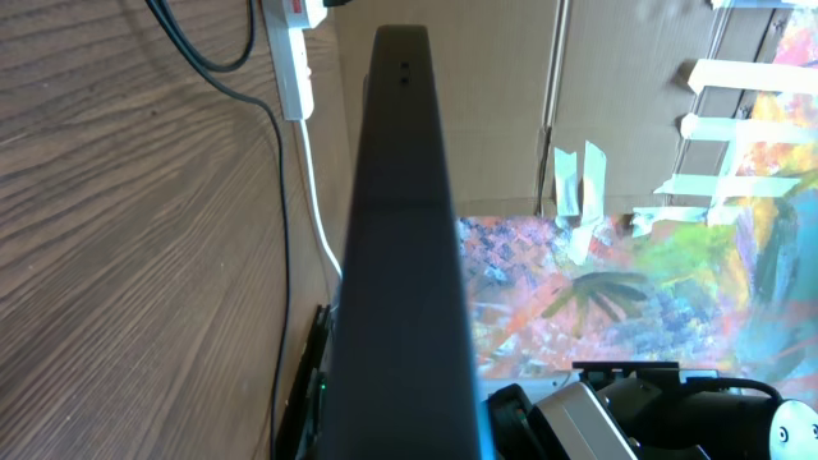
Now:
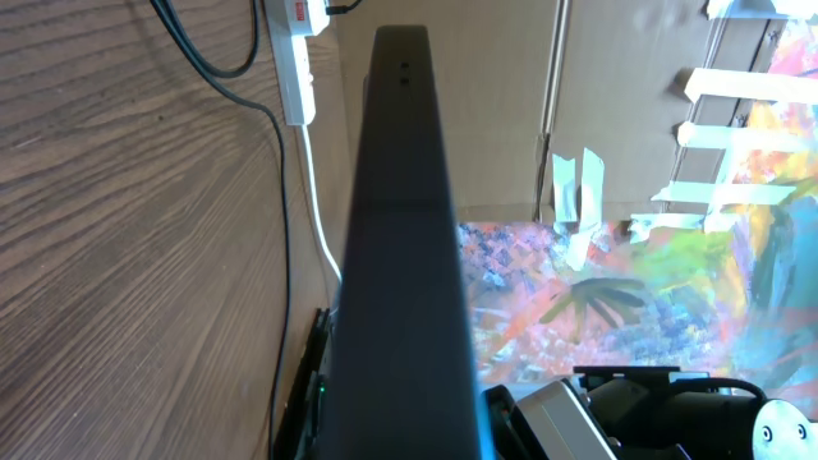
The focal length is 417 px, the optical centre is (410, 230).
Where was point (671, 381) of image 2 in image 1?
[682, 380]
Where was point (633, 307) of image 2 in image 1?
[635, 301]
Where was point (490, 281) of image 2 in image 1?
[491, 276]
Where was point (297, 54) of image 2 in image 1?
[294, 48]
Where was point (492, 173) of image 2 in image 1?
[493, 167]
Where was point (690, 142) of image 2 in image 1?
[694, 134]
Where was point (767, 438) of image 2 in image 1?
[783, 439]
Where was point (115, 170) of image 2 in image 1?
[106, 167]
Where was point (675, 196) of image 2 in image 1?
[678, 189]
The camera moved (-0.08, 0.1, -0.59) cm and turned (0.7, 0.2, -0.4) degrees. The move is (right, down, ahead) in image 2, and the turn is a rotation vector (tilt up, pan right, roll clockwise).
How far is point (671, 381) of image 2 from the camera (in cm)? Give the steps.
Same point in image 1: (682, 380)
Lens distortion: small
With the camera's turn undone = (682, 380) rotated by (-0.7, -0.2, 0.4) degrees = (680, 387)
Disparity in x = 680 − 671 = 9 px, too small to triangulate
Estimated depth ≈ 26.9 cm
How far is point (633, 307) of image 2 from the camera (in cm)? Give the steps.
Same point in image 1: (635, 301)
Lens distortion: small
With the camera's turn undone = (635, 301) rotated by (-0.7, -0.2, 0.4) degrees = (633, 308)
Disparity in y = 308 − 307 = 1 px, too small to triangulate
Estimated depth ≈ 117.6 cm
